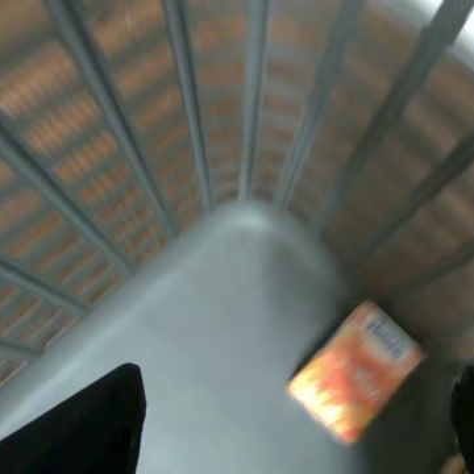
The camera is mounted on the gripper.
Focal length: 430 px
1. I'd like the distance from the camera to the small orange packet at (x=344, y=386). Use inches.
Approx. 10.2 inches
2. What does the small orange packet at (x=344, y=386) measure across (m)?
Approx. 0.049 meters
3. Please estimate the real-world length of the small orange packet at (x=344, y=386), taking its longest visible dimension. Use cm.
Approx. 7.8 centimeters
